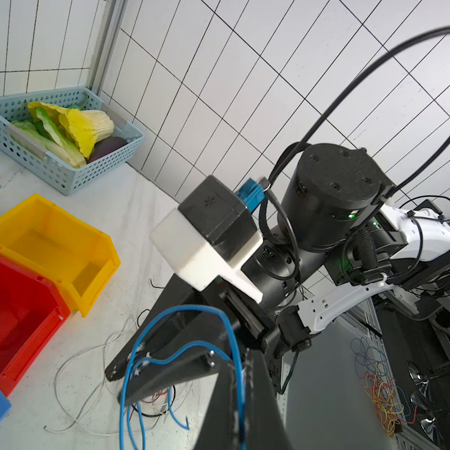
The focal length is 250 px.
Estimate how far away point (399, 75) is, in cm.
56.6
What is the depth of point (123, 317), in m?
0.477
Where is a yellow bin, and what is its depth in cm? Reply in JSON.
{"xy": [36, 235], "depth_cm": 46.5}
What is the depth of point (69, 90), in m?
0.648
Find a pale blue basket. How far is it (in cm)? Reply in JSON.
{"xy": [3, 110], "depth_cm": 51.9}
